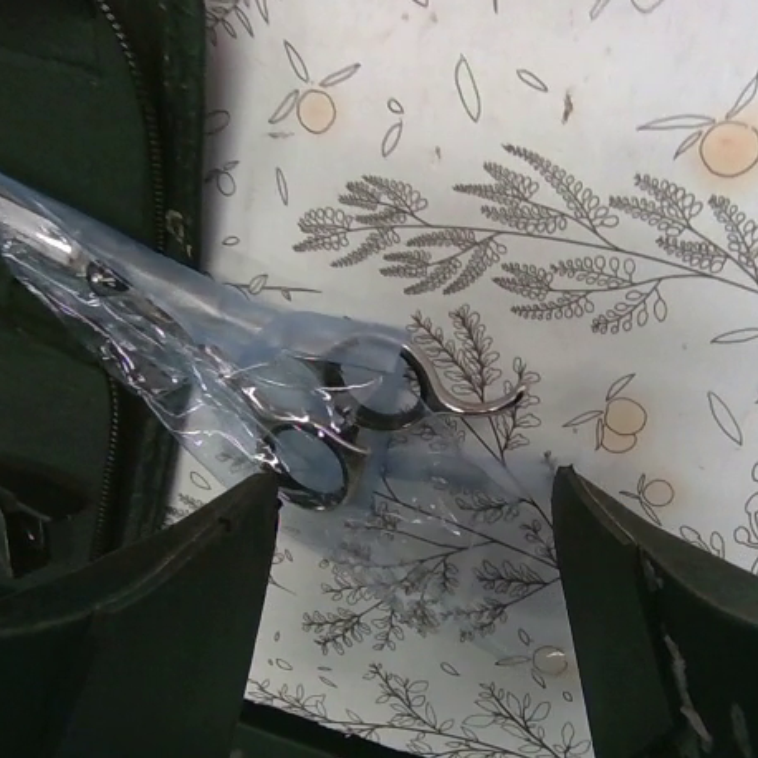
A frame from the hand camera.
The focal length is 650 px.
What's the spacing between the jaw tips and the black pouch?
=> 12.1 cm
